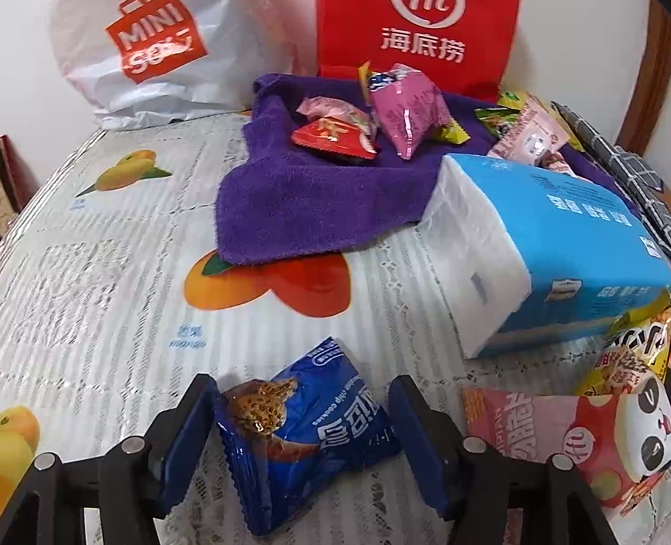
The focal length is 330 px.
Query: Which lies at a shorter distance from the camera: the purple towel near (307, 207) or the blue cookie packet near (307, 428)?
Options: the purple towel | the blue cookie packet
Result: the blue cookie packet
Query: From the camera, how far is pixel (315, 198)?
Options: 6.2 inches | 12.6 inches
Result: 6.2 inches
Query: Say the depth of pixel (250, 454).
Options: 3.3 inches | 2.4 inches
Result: 3.3 inches
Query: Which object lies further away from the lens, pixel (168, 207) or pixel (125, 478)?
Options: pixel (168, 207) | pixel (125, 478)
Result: pixel (168, 207)
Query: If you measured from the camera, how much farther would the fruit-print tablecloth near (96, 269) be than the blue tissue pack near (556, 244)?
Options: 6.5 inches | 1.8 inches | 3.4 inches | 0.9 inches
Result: 1.8 inches
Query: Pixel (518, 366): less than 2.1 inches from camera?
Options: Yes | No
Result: No
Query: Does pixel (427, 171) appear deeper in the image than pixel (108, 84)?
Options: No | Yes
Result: No
